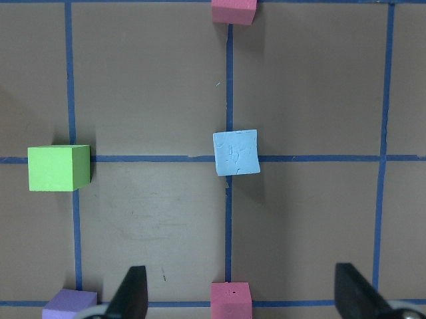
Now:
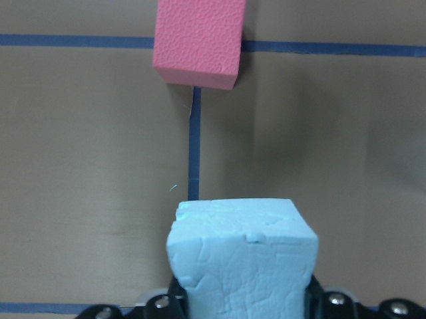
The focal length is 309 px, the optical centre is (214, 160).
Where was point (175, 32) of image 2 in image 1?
out of view
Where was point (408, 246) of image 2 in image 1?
[357, 117]
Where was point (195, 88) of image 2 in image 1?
[229, 24]
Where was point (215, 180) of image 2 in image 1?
[242, 79]
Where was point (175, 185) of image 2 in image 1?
[219, 82]
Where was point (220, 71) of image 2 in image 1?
[247, 7]
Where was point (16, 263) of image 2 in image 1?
[126, 132]
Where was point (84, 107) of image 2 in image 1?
[165, 38]
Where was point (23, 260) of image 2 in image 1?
[131, 130]
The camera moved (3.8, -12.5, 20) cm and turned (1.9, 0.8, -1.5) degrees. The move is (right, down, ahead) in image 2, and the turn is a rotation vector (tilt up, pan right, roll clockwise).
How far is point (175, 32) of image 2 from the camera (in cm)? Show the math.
In image 1: out of view, so can't triangulate
Depth by eye ≈ 20.8 cm
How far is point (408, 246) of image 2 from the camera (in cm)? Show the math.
In image 1: (357, 117)
Lens distortion: small
Without the rotation = (357, 117) rotated by (-1.9, -0.8, 1.5) degrees = (352, 131)
Shift in y = 131 − 246 = -115 px
Pixels from centre = 131 − 160 = -29 px
Depth = (focal length × move down − pixels from centre × move ahead) / shift = (309 × (-12.5) − (-29) × 20) / (-115) = (-3862.5 − (-580)) / (-115) = -3282.5 / (-115) = 28.5 cm
